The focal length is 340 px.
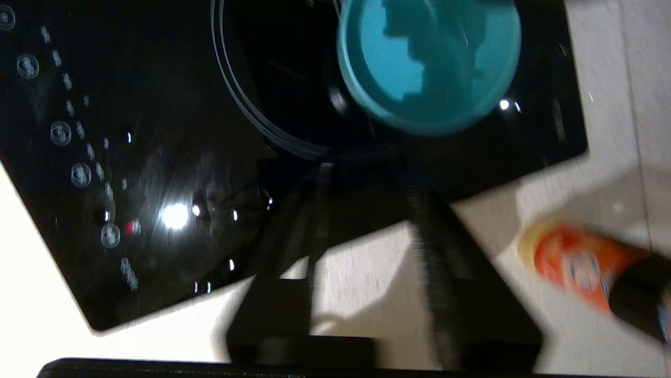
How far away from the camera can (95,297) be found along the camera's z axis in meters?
0.252

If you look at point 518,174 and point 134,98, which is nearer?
point 134,98

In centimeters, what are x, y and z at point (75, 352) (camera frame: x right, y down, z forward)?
(-20.2, 12.2, 26.1)

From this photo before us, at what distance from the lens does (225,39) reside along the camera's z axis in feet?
0.778

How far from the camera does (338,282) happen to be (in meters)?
0.284

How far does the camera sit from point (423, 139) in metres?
0.274

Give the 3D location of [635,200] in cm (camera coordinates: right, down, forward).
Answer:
(27.6, 0.6, 31.3)

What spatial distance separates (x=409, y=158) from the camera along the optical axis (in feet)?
0.899

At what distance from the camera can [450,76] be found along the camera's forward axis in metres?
0.251

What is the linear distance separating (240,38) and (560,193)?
0.292 m

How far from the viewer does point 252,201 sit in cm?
25.9

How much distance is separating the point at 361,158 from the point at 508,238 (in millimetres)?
151

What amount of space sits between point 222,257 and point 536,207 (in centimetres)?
26.7

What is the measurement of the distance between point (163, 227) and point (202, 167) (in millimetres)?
53

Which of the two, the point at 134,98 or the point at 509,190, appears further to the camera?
the point at 509,190

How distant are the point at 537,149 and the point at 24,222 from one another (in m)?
0.400

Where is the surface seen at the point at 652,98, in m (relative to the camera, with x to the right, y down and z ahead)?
(0.278, -0.084, 0.298)

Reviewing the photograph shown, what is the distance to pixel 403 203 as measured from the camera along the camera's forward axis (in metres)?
0.279

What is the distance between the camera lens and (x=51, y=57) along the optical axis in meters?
0.224

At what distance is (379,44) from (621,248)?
0.226m
